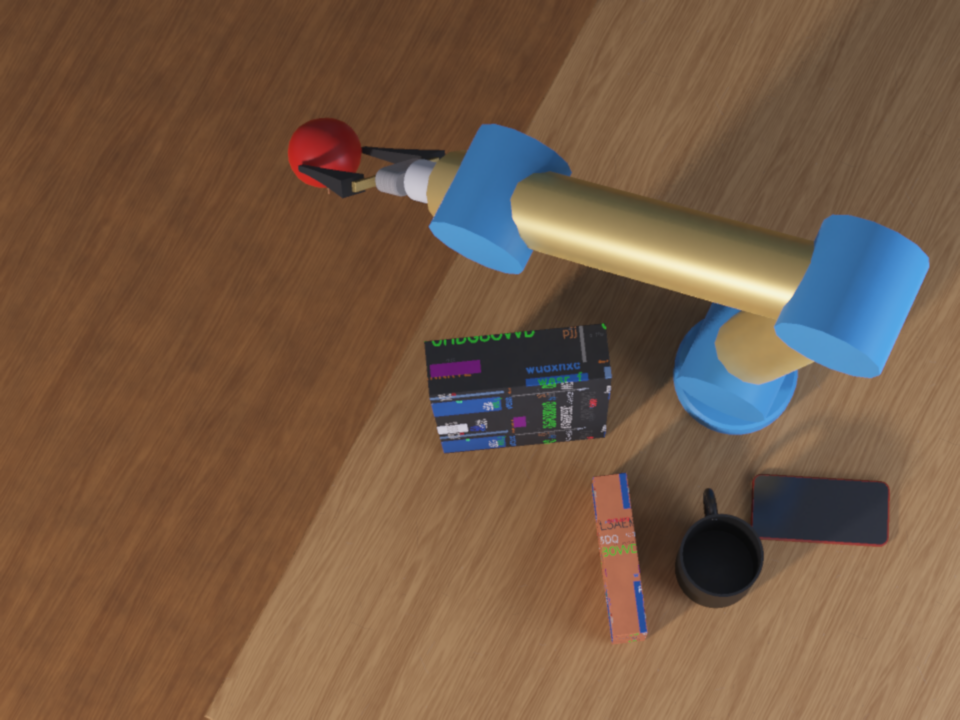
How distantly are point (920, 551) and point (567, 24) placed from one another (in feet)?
4.57

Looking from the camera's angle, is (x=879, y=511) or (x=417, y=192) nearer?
(x=417, y=192)

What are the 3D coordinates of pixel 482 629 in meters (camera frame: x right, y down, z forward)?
(0.003, 0.303, 2.374)

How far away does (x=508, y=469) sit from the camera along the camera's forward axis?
2.42 metres

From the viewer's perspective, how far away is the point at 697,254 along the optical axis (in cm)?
200.4

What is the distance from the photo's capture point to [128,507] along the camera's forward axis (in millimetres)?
3321

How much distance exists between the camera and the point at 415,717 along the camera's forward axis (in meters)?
2.35

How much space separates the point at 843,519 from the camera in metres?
2.38

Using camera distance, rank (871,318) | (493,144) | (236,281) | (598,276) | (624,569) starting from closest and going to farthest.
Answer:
(871,318), (493,144), (624,569), (598,276), (236,281)

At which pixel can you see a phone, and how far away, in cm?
(820, 510), 238.5 cm

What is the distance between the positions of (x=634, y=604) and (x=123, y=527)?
4.116 ft

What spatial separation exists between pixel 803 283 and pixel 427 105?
1.60 m

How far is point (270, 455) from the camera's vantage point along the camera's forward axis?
131.21 inches

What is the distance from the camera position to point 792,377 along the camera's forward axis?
239.5 cm

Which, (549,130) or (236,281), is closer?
(549,130)

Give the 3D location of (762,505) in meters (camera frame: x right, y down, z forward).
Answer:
(0.319, 0.164, 2.388)

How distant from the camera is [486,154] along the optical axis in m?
2.12

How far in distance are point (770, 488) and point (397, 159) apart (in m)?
0.56
